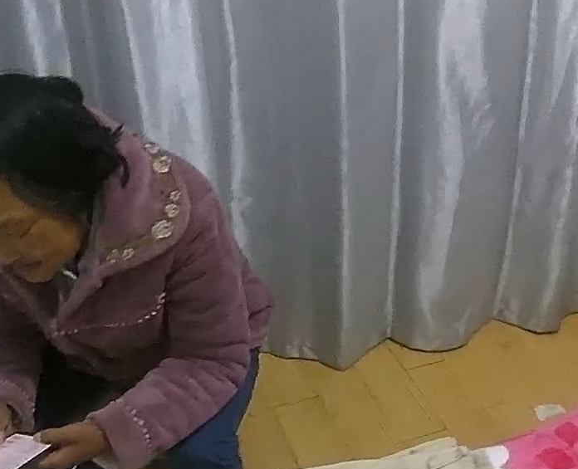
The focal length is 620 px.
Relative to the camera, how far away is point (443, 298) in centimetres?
161.6

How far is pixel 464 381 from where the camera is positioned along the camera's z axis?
154.3 centimetres

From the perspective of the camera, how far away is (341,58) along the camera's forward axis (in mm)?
1249

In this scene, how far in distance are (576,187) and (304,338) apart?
34.39 inches

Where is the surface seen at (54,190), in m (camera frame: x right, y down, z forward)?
(-0.255, -0.055, 0.651)

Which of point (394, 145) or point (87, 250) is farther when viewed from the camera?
point (394, 145)

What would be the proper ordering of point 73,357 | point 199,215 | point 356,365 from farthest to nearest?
point 356,365, point 73,357, point 199,215

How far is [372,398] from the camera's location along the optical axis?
4.866ft

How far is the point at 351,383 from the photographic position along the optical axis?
153.1cm

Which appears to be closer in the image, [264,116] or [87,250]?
[87,250]

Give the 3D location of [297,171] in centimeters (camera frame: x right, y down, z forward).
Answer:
(2.1, -14.2, 139.1)

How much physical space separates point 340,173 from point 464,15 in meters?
0.47

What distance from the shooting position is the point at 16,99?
0.64 meters

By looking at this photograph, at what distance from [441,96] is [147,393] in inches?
37.67

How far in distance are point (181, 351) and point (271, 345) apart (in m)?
0.77

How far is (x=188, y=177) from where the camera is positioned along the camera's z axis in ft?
2.62

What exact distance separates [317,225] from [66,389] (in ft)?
2.34

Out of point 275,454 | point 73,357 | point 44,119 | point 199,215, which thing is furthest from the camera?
point 275,454

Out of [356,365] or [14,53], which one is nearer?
[14,53]

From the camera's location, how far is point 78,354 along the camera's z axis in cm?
87.7

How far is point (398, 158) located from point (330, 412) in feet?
2.05

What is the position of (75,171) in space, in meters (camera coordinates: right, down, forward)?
(-0.236, -0.077, 0.667)

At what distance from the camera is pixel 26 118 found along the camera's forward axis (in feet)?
2.09
